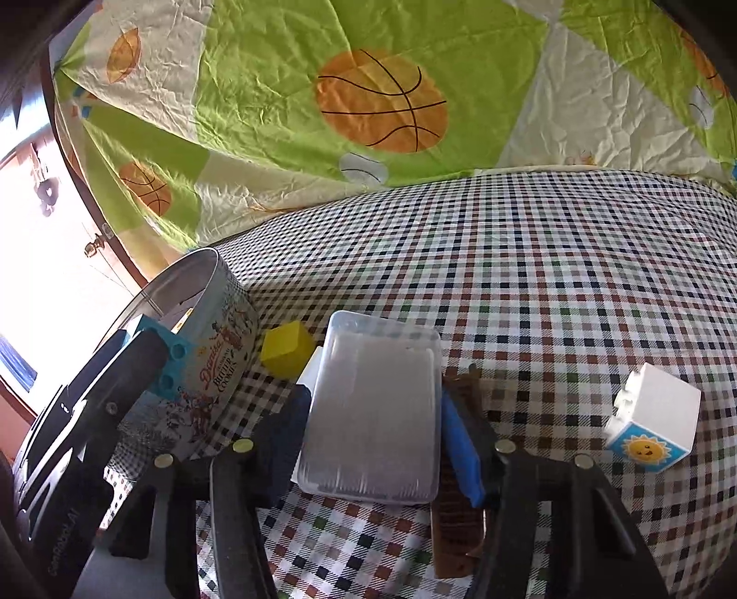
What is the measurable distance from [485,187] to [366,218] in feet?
0.50

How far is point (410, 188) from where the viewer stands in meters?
0.36

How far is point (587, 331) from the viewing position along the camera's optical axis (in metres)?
0.13

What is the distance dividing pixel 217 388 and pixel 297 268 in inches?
6.43

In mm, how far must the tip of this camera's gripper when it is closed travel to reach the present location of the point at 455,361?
54

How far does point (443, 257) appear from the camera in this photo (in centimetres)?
22.7

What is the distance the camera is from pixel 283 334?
0.603 feet

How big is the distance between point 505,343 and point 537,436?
0.06 metres

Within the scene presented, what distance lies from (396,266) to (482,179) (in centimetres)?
19.6

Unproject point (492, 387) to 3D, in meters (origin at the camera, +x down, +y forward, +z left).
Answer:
(0.036, 0.135, -0.063)

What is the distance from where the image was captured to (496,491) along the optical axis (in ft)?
0.20

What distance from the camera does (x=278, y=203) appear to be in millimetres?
438

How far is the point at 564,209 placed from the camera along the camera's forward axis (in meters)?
0.22

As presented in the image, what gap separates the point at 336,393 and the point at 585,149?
0.40 m

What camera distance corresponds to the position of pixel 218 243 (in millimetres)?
513

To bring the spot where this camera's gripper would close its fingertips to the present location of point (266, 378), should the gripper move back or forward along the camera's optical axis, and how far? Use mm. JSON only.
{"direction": "forward", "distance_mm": 63}

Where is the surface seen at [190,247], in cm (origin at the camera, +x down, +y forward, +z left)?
(-15.5, 52.1, 40.1)

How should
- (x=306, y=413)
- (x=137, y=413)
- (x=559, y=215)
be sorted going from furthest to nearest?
(x=559, y=215) > (x=137, y=413) > (x=306, y=413)

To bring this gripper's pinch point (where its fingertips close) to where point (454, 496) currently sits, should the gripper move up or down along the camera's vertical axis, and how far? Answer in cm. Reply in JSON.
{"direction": "down", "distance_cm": 3.4}

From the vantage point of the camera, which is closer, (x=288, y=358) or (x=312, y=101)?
(x=288, y=358)

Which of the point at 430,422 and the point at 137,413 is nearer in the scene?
the point at 430,422

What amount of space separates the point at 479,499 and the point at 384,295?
17.0 centimetres

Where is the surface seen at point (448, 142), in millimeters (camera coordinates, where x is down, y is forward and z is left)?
(-220, 299, -96)

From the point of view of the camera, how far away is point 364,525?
0.10 meters

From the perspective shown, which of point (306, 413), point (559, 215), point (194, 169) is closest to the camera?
point (306, 413)

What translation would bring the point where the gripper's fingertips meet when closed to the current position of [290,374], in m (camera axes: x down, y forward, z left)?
(0.002, 0.053, 0.056)

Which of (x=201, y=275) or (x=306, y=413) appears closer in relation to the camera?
(x=306, y=413)
